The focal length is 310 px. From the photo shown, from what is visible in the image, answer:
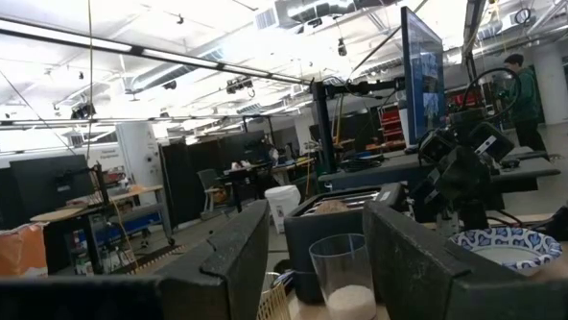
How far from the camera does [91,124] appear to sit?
15.293 ft

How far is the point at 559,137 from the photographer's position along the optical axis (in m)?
4.182

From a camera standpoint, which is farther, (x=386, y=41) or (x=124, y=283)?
(x=386, y=41)

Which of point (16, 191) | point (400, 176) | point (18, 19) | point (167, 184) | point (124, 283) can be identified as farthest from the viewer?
point (167, 184)

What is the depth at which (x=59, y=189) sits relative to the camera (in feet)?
9.733

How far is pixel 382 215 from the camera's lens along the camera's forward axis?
0.091 metres

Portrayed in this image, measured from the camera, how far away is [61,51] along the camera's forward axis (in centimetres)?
391.7

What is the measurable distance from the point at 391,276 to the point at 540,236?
639 mm

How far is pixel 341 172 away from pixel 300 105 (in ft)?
14.234

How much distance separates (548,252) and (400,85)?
93.1 centimetres

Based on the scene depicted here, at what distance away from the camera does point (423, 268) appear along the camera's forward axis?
0.067 m

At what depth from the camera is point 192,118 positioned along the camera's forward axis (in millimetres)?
5312

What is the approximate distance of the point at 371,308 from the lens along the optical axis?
0.425m

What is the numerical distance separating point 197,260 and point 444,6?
4888 millimetres

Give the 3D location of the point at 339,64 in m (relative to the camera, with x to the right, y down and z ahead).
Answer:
(0.952, -1.637, 5.338)

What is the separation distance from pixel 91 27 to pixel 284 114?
302.6cm

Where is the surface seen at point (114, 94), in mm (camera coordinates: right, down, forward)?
(-2690, -1036, 4947)

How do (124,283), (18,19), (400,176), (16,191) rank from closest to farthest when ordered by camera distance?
(124,283)
(400,176)
(16,191)
(18,19)

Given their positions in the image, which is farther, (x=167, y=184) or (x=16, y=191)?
(x=167, y=184)

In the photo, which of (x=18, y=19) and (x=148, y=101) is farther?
(x=148, y=101)

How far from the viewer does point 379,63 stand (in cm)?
520.5

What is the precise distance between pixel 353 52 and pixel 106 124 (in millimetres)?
4147

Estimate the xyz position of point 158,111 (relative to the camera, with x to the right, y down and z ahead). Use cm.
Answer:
(-208.4, -79.9, 519.6)
